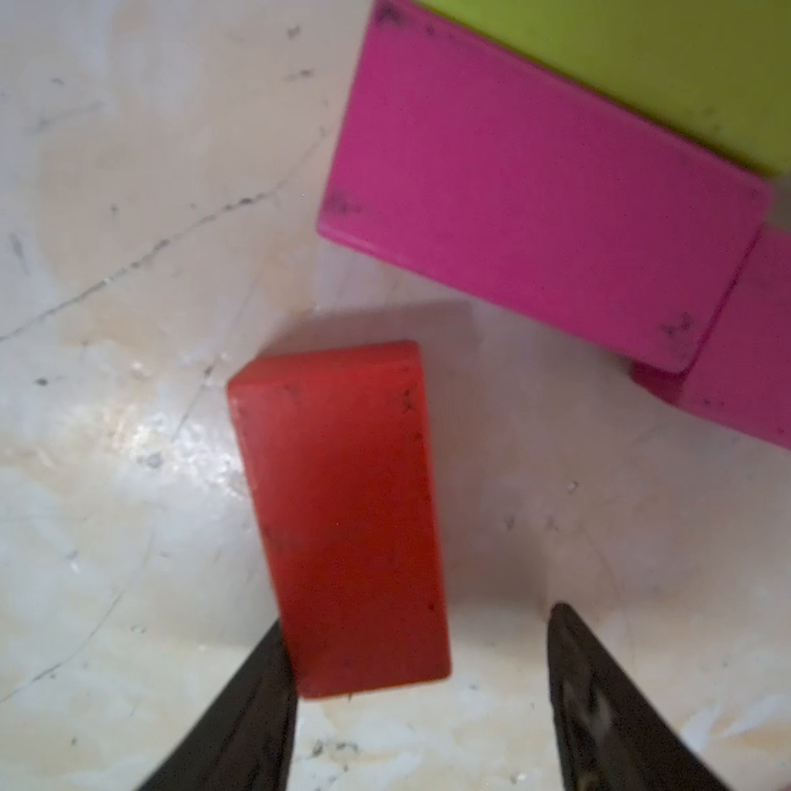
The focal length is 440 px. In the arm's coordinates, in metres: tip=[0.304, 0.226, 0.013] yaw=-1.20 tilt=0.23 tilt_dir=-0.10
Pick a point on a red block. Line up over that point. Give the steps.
Red block: pixel (345, 513)
Going straight down, the gripper lands at: (419, 643)
Error right in the picture ≈ -0.013 m
Error up in the picture ≈ 0.035 m
Picture right, in the arm's axes = (cos(yaw), sin(yaw)) = (cos(-1.20), sin(-1.20)) = (0.362, -0.932)
Picture up, in the arm's axes = (-sin(yaw), cos(yaw)) = (0.932, 0.362)
Move = error right × picture right + error up × picture up = -0.013 × (0.362, -0.932) + 0.035 × (0.932, 0.362) = (0.028, 0.025) m
Target = tip + move = (0.304, 0.226) + (0.028, 0.025) = (0.332, 0.251) m
Length of the move = √(0.028² + 0.025²) = 0.038 m
Lined up before the move (within 0.02 m)? 0.038 ≥ 0.02, so no
